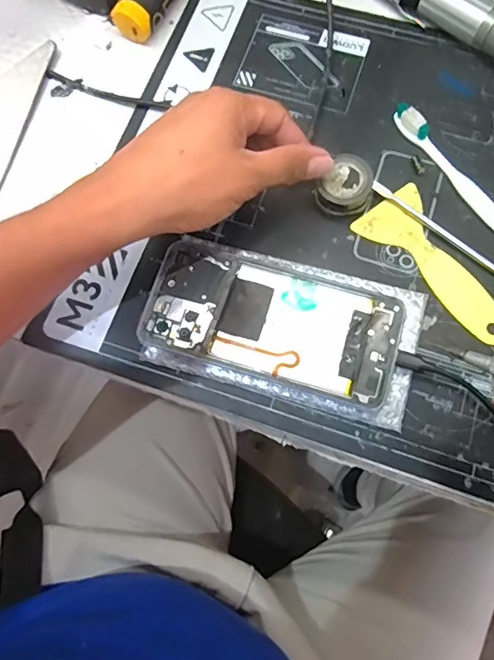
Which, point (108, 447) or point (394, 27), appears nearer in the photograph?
point (394, 27)

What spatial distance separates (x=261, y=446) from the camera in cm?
107.8

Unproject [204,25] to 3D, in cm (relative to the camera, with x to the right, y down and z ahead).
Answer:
(-3.5, -25.2, 40.4)

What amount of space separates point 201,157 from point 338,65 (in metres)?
0.187

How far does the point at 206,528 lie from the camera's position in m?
0.530

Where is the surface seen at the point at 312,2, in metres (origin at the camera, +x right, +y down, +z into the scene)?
(0.055, -0.277, 0.406)

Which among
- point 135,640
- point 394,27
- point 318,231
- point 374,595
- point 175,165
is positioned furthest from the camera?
point 374,595

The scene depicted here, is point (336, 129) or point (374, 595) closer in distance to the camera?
point (336, 129)

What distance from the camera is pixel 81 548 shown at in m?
0.457

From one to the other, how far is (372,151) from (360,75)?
72 mm

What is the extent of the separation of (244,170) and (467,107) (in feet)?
0.667

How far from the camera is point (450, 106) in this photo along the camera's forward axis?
1.203 ft

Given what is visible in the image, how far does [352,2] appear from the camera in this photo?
0.400 meters

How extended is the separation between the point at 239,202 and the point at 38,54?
23.8 cm

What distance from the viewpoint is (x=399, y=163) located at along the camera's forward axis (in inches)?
14.13

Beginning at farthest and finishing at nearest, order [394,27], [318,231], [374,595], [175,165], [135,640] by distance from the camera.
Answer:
1. [374,595]
2. [394,27]
3. [318,231]
4. [135,640]
5. [175,165]

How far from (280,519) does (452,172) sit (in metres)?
0.438

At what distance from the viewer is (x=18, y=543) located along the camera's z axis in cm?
48.8

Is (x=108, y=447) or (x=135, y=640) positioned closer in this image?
(x=135, y=640)

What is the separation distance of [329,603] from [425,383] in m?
0.280

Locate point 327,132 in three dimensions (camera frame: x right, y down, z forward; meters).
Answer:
(0.061, -0.149, 0.367)

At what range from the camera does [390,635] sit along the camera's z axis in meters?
0.454

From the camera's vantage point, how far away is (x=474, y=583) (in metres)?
0.486
